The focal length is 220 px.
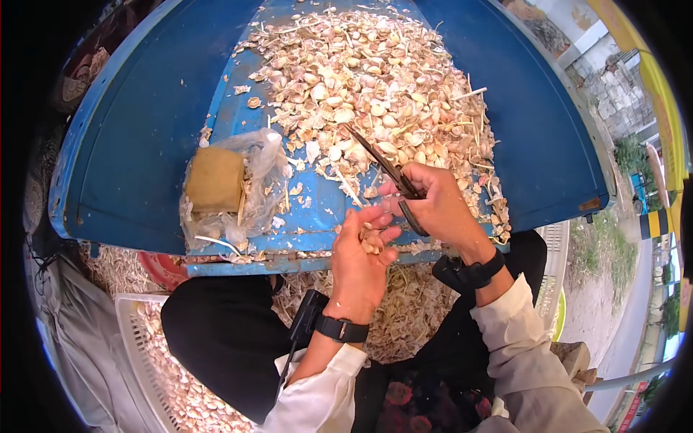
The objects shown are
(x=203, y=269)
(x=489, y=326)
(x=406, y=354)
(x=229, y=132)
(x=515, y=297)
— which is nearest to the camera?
(x=515, y=297)

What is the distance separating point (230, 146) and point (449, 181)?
329mm

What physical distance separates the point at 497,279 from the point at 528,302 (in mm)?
77

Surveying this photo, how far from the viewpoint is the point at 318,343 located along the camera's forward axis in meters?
0.214

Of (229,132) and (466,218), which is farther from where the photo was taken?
(229,132)

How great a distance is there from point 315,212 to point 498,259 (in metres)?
0.262

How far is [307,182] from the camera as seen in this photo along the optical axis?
0.336m

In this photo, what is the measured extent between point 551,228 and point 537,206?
0.581 m

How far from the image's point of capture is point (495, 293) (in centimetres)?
23.7

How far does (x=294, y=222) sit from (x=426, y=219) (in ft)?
0.615

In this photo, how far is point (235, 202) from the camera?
273 mm

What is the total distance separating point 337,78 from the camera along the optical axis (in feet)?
1.182

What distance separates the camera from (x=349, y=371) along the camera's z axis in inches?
8.24

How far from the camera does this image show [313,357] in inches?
8.23

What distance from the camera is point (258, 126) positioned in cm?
33.8

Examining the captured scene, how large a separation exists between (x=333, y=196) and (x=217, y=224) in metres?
0.188

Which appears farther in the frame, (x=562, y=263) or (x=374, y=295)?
(x=562, y=263)

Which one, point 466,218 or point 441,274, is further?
point 441,274

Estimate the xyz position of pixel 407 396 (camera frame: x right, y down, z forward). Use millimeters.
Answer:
(76, 274, 280)

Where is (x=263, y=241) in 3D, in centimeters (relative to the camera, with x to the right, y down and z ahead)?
(-14.3, 2.0, 30.4)

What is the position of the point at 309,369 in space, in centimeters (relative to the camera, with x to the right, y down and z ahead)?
(-5.7, 15.6, 20.5)

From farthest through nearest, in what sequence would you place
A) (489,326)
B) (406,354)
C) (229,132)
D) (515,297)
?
(406,354) > (229,132) > (489,326) > (515,297)

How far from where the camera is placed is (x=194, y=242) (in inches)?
10.53
